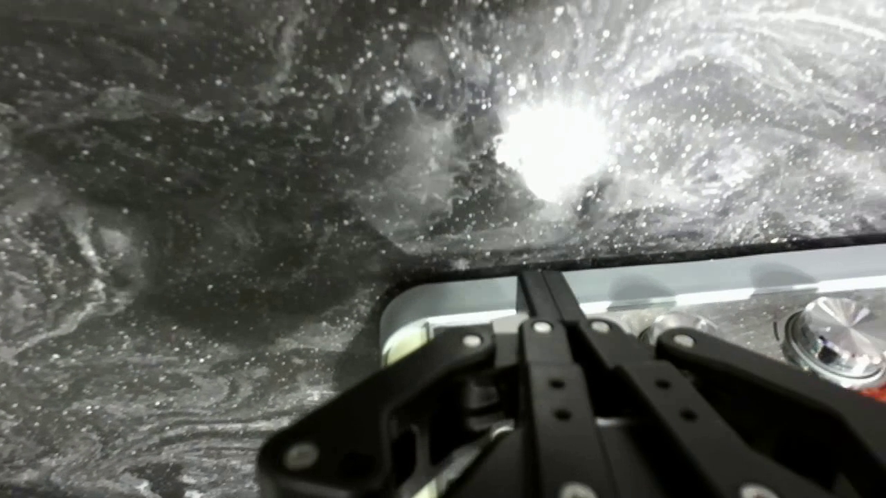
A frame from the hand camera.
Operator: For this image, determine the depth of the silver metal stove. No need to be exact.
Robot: 196 millimeters, roughly.
